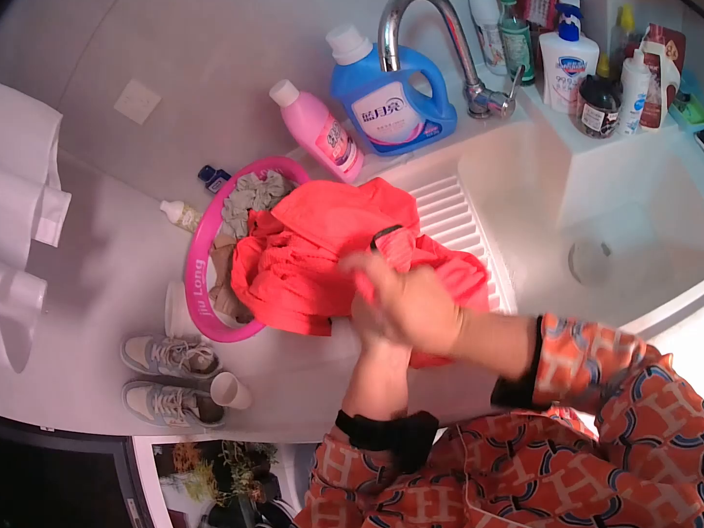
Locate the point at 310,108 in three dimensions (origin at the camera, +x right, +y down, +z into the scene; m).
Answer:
(-0.071, -0.250, 0.433)

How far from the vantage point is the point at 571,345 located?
20.2 cm

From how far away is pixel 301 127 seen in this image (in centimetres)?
43.9

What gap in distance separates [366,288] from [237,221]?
1.448 ft

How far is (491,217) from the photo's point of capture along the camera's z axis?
0.562m

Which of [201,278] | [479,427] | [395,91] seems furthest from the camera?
[201,278]

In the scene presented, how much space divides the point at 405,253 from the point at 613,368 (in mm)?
262

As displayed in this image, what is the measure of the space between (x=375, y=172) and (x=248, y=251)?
0.285 meters

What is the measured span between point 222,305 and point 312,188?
30.9cm

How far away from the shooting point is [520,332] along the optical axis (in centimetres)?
23.2

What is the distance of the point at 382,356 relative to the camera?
29.8 centimetres

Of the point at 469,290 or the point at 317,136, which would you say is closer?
the point at 469,290

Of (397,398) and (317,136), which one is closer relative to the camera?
(397,398)

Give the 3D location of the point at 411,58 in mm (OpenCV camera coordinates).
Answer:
(83, -316, 370)

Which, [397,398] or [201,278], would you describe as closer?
[397,398]

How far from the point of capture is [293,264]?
40.7 centimetres

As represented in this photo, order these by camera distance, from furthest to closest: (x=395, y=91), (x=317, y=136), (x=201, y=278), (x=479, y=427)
(x=201, y=278) → (x=317, y=136) → (x=395, y=91) → (x=479, y=427)

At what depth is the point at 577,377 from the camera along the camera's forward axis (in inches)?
7.37

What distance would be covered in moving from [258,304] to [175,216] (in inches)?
17.83

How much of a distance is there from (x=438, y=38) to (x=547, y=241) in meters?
0.457

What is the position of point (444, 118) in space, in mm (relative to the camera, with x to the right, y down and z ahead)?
(158, -258, 464)

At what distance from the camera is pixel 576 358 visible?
194 millimetres

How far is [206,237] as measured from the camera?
615 mm
